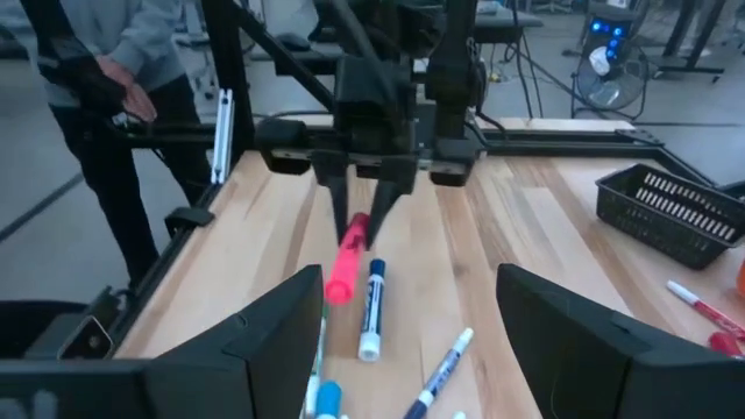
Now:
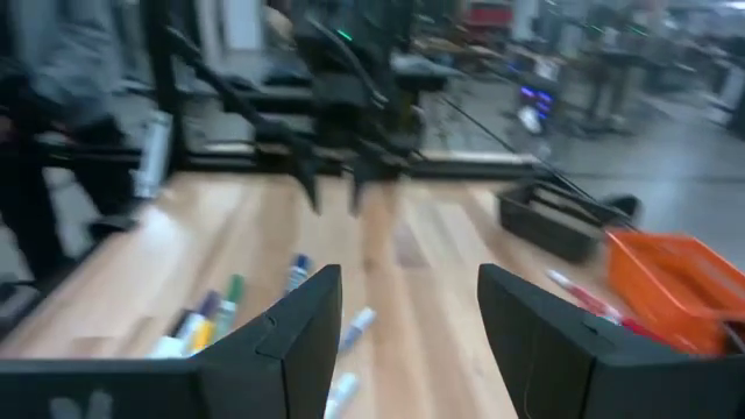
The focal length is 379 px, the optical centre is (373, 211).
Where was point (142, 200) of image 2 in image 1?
[215, 188]
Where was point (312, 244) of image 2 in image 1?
[391, 245]
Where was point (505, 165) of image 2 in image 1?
[595, 136]
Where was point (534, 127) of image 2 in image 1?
[604, 69]
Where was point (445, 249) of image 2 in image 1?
[539, 249]
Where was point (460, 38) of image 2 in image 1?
out of view
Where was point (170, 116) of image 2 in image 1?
[230, 93]
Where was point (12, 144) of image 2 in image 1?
[85, 127]
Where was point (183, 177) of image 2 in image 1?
[253, 158]
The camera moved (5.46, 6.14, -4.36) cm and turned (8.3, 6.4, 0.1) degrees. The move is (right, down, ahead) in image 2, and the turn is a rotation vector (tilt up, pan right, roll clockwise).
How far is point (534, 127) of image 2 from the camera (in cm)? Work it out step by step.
Same point in image 1: (604, 69)
Lens distortion: small
With the camera's turn undone = (604, 69) rotated by (-8.3, -6.4, -0.1) degrees = (541, 135)
Parallax in y = 135 − 127 = 8 px, too small to triangulate
Depth by eye ≈ 329.9 cm
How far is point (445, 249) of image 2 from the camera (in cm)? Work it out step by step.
Same point in image 1: (539, 249)
Lens distortion: small
With the camera's turn undone = (539, 249) rotated by (-8.3, -6.4, -0.1) degrees = (494, 303)
Parallax in y = 303 − 249 = 54 px
Pixels from centre = 303 − 211 = 92 px
Depth = (focal length × move down − pixels from centre × move ahead) ÷ parallax = (379 × 6.14 − 92 × (-4.36)) ÷ 54 = (2327.06 − (-401.12)) ÷ 54 = 2728.18 ÷ 54 = 50.5 cm
